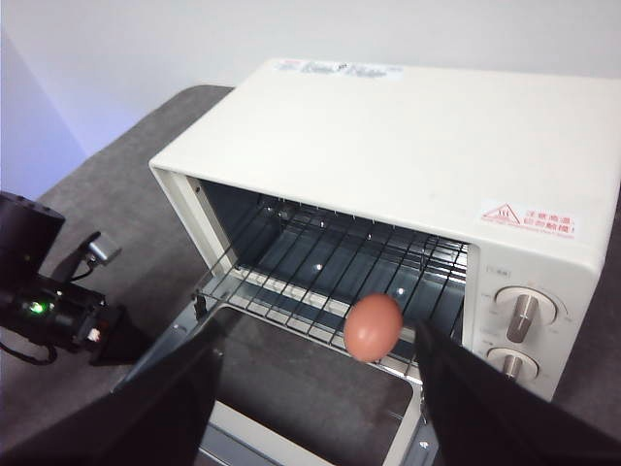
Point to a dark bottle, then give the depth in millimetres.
I can't tell, because I don't see any dark bottle.

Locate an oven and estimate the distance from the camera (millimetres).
[417, 136], 345mm

